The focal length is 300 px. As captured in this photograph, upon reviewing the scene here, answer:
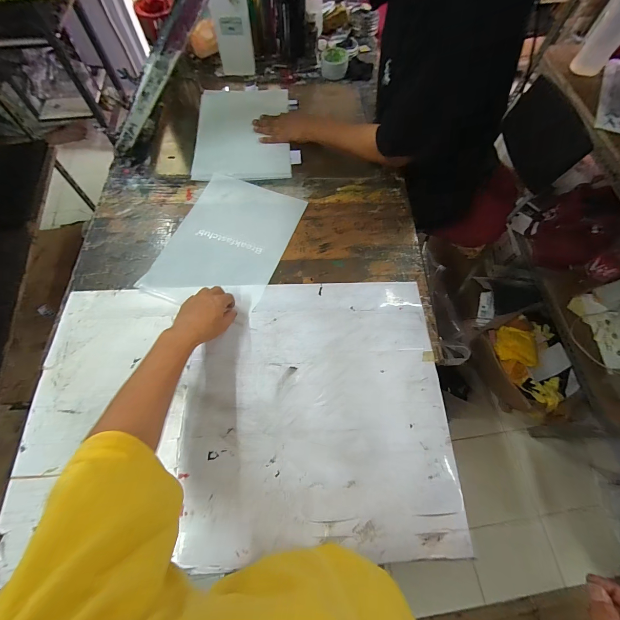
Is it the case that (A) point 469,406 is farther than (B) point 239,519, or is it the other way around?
(A) point 469,406

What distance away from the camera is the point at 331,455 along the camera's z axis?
0.481 m

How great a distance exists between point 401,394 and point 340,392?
0.107 metres

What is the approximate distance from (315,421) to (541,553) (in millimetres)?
1233

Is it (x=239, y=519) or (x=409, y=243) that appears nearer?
(x=239, y=519)

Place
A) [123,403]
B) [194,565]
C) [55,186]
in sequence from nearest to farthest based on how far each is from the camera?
[123,403] < [194,565] < [55,186]

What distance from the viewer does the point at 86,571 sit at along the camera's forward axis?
18.4 centimetres

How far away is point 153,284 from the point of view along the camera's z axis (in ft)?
2.013

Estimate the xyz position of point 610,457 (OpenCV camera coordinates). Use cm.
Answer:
(129.6, 63.9, 127.7)

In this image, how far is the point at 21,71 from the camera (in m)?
1.803

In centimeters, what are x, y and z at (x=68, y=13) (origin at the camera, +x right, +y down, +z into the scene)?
(-142.9, -175.3, 174.8)

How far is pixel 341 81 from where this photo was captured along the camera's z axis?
966mm

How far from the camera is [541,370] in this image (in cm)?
124.8

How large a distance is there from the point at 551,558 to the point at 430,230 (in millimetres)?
1251

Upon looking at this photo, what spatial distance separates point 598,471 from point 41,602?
6.162ft

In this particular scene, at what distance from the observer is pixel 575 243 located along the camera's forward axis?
102.1cm

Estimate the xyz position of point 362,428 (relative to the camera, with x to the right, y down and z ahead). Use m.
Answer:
(0.088, 0.199, 0.499)

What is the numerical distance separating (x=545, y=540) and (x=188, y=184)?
169.9 centimetres

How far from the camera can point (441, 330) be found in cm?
81.3

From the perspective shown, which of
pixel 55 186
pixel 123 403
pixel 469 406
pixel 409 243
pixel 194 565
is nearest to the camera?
pixel 123 403

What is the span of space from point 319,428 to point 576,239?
113.0 cm

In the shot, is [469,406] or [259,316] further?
[469,406]

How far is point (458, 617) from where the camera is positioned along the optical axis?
3.328ft
